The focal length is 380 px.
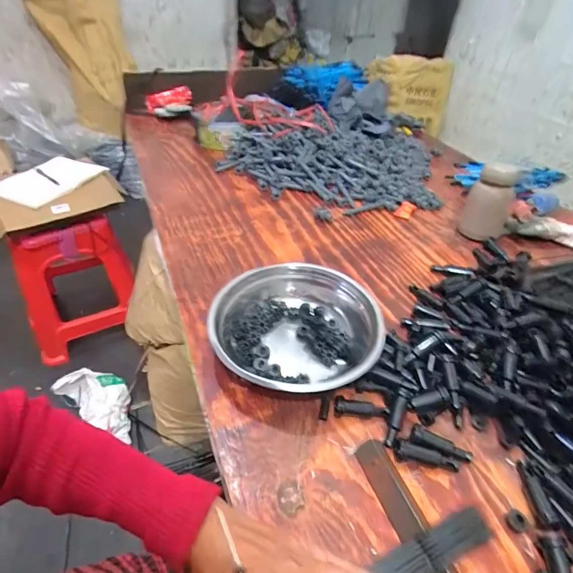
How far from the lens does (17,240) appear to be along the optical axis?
1108mm

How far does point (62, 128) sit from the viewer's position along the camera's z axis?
83.50 inches

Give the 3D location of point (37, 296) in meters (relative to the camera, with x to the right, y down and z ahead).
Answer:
(-0.815, 0.034, 1.242)

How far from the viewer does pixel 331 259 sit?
707mm

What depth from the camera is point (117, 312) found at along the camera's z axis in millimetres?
1386

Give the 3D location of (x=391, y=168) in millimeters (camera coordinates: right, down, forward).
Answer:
(265, -299, 957)

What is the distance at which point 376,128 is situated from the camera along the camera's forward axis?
3.593 ft

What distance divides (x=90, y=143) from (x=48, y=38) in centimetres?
52.3

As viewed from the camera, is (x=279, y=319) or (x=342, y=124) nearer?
(x=279, y=319)

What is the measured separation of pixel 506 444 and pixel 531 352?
13.7 centimetres

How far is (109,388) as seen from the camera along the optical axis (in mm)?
1214

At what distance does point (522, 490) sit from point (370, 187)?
0.652m

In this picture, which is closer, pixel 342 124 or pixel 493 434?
pixel 493 434

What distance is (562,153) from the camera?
170.9cm

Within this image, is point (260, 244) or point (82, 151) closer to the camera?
point (260, 244)

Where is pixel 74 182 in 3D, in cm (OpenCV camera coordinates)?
(-68.2, -33.4, 121.9)

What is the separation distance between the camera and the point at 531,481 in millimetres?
396

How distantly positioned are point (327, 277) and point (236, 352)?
0.176 meters

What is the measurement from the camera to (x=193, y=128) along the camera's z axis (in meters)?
1.078

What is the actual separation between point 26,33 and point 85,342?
166.3 centimetres

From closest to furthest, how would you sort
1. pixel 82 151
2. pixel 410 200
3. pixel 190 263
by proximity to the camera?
pixel 190 263, pixel 410 200, pixel 82 151

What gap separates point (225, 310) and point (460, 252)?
1.646ft

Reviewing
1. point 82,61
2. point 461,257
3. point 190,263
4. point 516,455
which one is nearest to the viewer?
point 516,455
